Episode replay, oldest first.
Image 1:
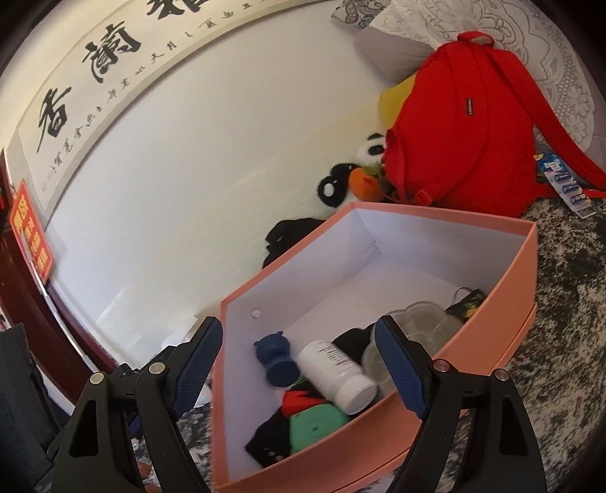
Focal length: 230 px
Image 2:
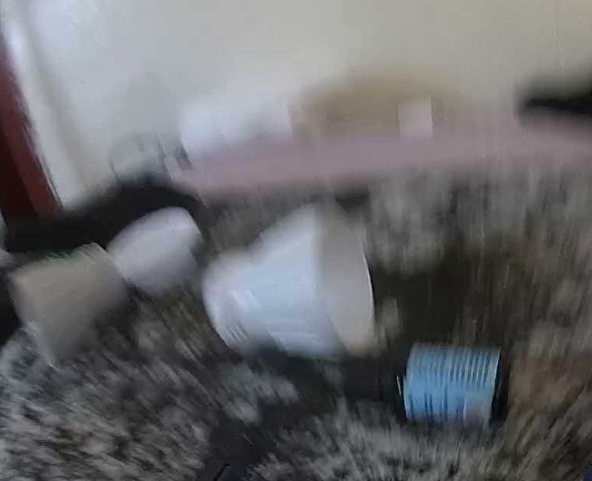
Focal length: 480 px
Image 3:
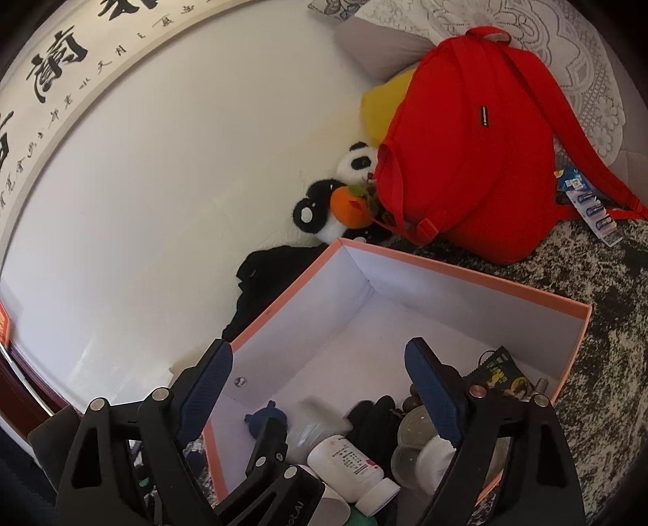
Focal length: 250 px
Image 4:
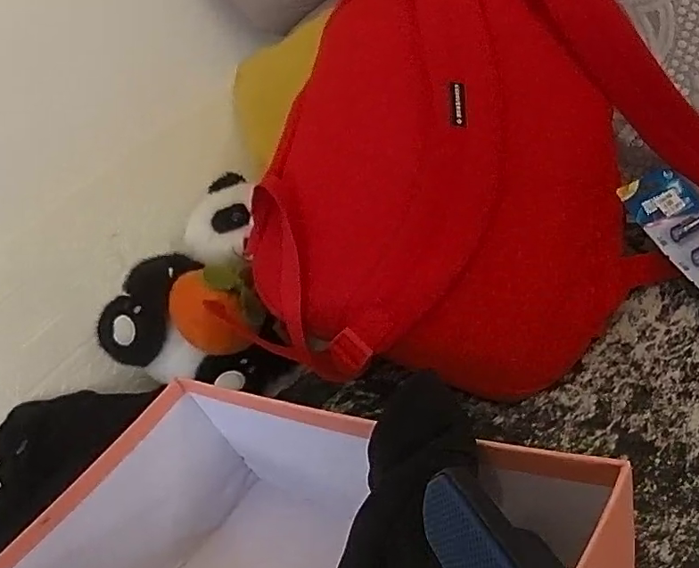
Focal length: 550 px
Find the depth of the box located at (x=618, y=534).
~0.180 m

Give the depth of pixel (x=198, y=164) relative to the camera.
~0.803 m

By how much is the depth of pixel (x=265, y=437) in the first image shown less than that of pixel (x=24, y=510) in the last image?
0.373 m

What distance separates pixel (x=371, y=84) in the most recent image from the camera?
~0.472 m

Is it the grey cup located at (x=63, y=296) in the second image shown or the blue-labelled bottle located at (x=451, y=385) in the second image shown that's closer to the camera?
the blue-labelled bottle

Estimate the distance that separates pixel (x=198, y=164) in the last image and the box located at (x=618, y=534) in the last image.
~0.760 m

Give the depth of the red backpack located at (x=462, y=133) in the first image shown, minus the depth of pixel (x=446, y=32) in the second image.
-0.213 m

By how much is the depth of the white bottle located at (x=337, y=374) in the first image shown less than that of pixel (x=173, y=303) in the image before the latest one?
0.436 m

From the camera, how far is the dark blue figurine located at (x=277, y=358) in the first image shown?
~0.346 m

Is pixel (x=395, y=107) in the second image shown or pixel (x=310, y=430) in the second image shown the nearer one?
pixel (x=310, y=430) in the second image shown

